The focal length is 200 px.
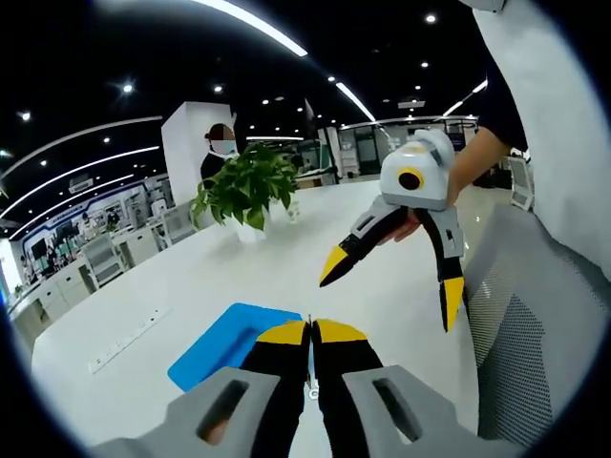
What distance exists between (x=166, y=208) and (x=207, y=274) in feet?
10.488

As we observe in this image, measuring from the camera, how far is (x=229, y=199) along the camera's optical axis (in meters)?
0.583

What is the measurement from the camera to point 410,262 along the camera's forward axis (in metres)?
0.394

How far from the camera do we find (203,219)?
104.14 inches

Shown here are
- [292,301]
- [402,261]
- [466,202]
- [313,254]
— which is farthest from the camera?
[466,202]

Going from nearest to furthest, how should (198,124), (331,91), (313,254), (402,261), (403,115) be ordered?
(402,261)
(313,254)
(198,124)
(331,91)
(403,115)

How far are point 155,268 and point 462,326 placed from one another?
3.118 ft

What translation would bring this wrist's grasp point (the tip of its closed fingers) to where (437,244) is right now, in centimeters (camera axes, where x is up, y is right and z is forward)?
(4.3, 12.9, 6.2)

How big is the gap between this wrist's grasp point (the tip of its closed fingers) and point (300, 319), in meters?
0.140

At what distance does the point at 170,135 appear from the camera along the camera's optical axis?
2.746 meters

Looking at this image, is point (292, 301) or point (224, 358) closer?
point (224, 358)

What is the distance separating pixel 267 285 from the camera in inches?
16.68

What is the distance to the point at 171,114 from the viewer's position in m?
2.630

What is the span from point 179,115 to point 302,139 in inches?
142.09

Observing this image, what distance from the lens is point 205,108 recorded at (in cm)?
273.1

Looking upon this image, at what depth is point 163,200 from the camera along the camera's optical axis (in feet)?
9.167

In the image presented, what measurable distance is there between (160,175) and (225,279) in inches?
234.74

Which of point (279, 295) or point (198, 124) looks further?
point (198, 124)

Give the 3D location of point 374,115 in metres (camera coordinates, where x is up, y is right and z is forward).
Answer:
(3.348, 1.919, 5.040)

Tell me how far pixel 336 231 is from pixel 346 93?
15.033ft

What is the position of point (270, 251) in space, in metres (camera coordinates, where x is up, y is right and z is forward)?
(-0.067, -0.119, 0.608)

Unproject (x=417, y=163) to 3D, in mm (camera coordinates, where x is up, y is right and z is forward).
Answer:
(63, 103, 165)

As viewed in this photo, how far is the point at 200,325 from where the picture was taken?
1.024ft

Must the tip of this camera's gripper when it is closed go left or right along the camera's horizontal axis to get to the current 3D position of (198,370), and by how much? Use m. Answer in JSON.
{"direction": "left", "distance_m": 0.154}

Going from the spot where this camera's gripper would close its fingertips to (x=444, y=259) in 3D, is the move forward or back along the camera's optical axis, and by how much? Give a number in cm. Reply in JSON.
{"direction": "forward", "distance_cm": 4.4}

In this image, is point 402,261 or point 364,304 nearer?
point 364,304

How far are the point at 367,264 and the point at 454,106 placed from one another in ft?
22.062
